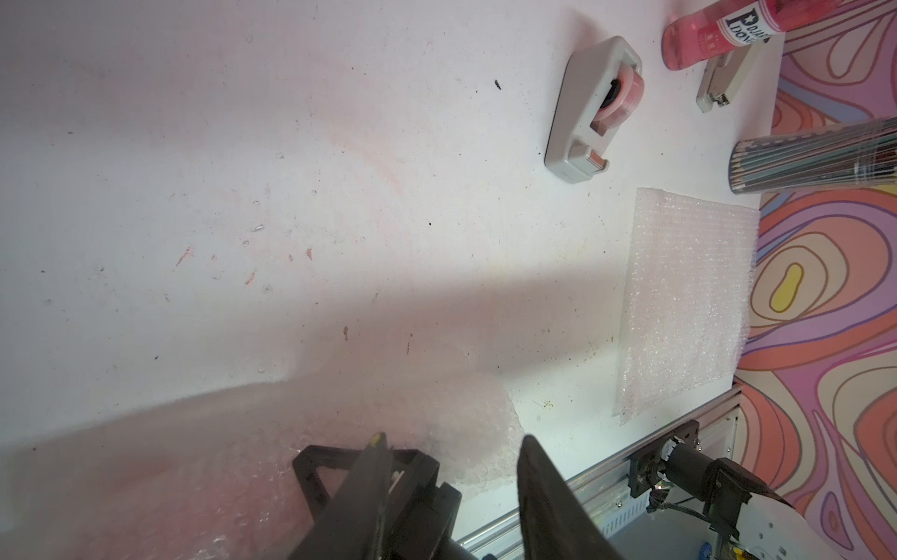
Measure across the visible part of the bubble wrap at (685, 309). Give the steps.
Physical size ~ 30.2 cm
Edge pixels: (676, 394), (698, 199)
Apparent size = sqrt((698 - 676)**2 + (394 - 199)**2) = 196 px
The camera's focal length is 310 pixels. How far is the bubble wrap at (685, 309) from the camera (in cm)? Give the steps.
Depth = focal length * physical size / apparent size = 310 * 30.2 / 196 = 47.8 cm
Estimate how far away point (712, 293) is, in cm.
54.3
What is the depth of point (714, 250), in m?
0.527
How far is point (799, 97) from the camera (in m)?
0.566
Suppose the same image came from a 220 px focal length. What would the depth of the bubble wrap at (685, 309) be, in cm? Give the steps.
Depth = focal length * physical size / apparent size = 220 * 30.2 / 196 = 33.9 cm
